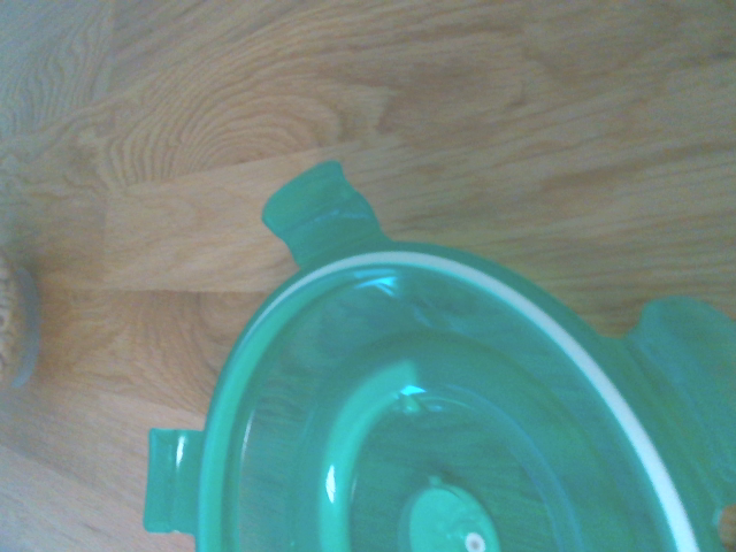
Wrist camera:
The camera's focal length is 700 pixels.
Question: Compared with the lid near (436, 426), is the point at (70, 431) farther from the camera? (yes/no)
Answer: Yes

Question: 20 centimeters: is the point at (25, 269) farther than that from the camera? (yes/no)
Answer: Yes

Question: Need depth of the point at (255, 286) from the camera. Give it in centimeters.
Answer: Approximately 26.1 centimeters

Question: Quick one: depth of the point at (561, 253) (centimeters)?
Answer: Approximately 17.4 centimeters

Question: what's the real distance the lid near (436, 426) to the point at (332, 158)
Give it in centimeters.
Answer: Approximately 9.5 centimeters

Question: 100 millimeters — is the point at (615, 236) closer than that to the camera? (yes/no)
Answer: No

